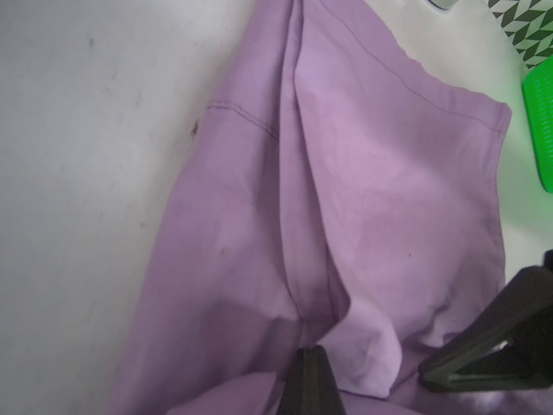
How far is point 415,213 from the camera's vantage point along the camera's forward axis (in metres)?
0.142

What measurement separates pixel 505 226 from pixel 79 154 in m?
0.377

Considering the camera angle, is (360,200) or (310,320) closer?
(310,320)

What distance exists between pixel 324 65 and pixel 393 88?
0.223 feet

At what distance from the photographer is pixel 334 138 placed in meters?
0.119

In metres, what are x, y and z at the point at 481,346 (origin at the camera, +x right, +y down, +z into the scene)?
(0.106, 0.067, 0.109)

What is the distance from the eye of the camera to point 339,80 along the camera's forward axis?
0.128 metres

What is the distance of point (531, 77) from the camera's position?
0.375m

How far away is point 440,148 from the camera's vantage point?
17.4cm

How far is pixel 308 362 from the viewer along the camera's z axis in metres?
0.078

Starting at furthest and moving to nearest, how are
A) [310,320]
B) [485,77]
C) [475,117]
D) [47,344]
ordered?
[485,77] > [475,117] > [310,320] > [47,344]

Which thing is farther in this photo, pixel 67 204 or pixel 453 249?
pixel 453 249

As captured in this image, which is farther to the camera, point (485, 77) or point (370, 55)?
point (485, 77)

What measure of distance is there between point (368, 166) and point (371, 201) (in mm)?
19

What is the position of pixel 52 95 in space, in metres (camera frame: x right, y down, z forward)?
(-0.074, -0.034, 0.085)

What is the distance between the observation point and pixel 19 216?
7.6 cm

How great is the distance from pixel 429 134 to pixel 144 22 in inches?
7.28

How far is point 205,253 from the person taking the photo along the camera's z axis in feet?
0.297

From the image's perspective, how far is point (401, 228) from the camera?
13.4 cm

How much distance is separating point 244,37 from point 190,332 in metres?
0.124

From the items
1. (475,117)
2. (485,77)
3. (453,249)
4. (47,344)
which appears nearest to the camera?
(47,344)

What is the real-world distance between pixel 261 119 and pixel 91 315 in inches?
3.62

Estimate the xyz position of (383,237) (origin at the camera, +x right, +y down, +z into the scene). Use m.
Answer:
(0.061, 0.016, 0.127)
